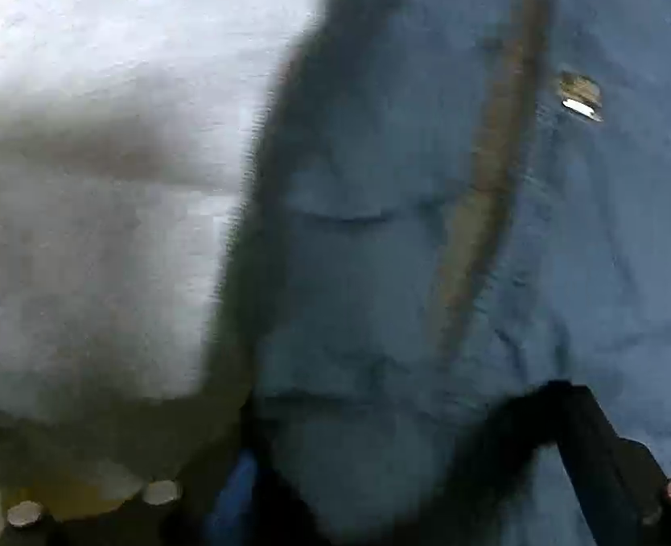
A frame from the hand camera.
Is the point at x=452, y=69 or the point at x=582, y=454 the nearer one?

the point at x=582, y=454

Is the point at x=105, y=342 or the point at x=185, y=38 the nearer one?

the point at x=105, y=342

Is the point at x=77, y=109 or the point at x=182, y=502 the nearer one?

the point at x=182, y=502

Distance of the point at x=185, y=38 relative to the point at x=452, y=69 in inches?

2.9 in

Tell me the distance between the camera and the point at x=31, y=347. Measure in inches.

3.6 in

